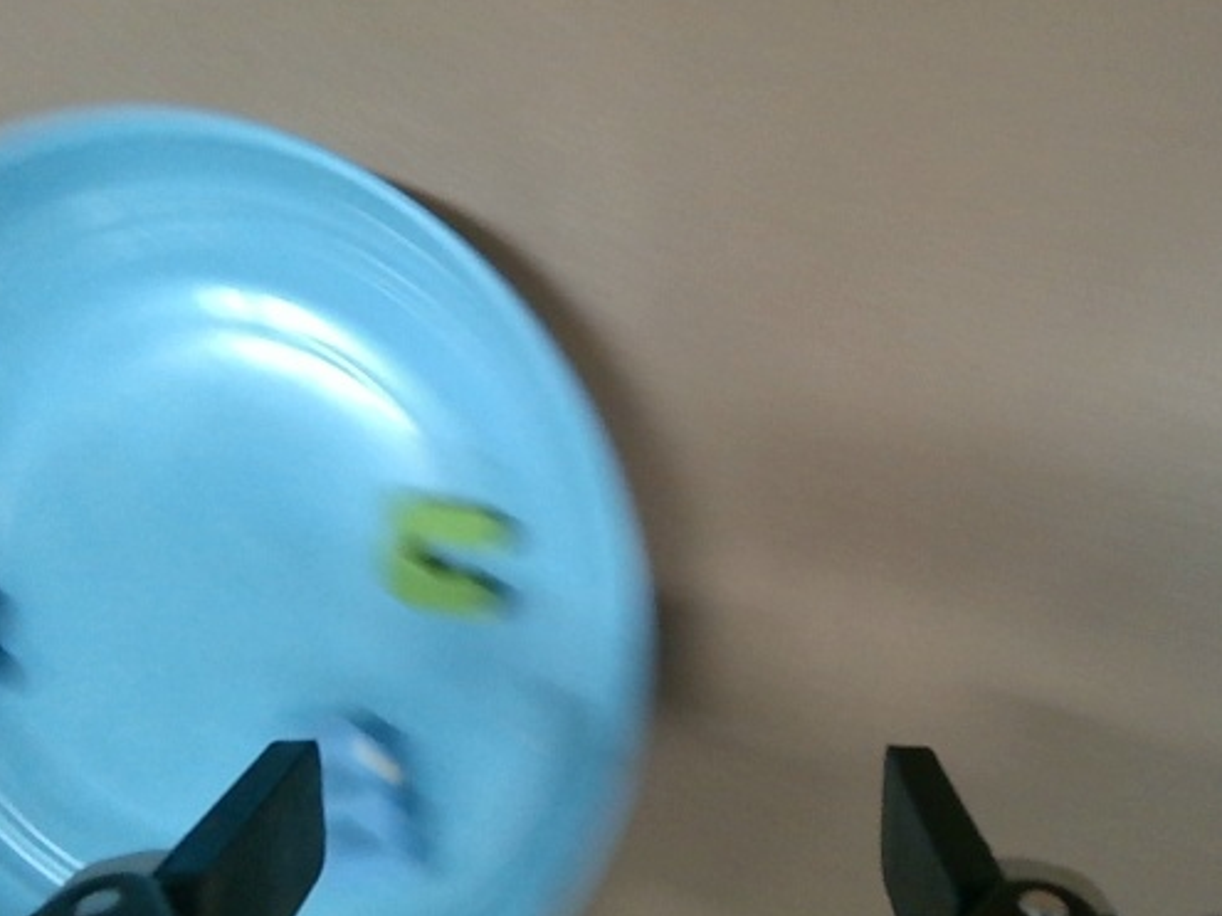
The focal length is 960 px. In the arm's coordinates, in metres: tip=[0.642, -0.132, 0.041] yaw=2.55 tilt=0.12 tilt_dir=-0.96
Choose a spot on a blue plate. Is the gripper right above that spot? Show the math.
Blue plate: at (235, 470)
Spot straight below the gripper: (620, 755)
Error right in the picture ~ -0.086 m
Error up in the picture ~ 0.054 m
Picture right, in the arm's axes = (cos(yaw), sin(yaw)) = (cos(2.55), sin(2.55)) = (-0.830, 0.558)
Picture up, in the arm's axes = (-sin(yaw), cos(yaw)) = (-0.558, -0.830)
Move = error right * picture right + error up * picture up = -0.086 * (-0.830, 0.558) + 0.054 * (-0.558, -0.830) = (0.041, -0.093) m
New position = tip + move = (0.642, -0.132) + (0.041, -0.093) = (0.683, -0.225) m
Length of the move = sqrt(0.041**2 + (-0.093)**2) = 0.102 m
Lined up (within 0.02 m)? 0.102 >= 0.02, so no
